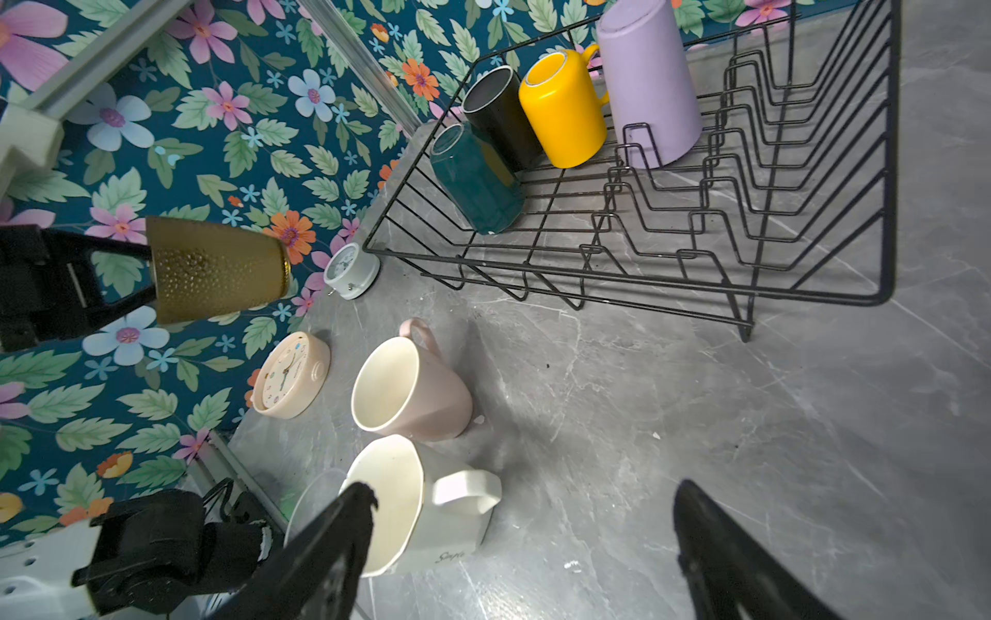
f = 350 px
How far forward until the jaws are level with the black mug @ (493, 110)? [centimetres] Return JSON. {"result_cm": 41.7}
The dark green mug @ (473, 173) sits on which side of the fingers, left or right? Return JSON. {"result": "left"}
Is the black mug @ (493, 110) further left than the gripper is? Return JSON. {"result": true}
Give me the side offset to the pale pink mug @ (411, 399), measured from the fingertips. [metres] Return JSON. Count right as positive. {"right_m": -0.086}
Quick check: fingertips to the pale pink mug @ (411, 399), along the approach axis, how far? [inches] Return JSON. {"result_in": 6.3}
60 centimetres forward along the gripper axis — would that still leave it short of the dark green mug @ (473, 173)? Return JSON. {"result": false}
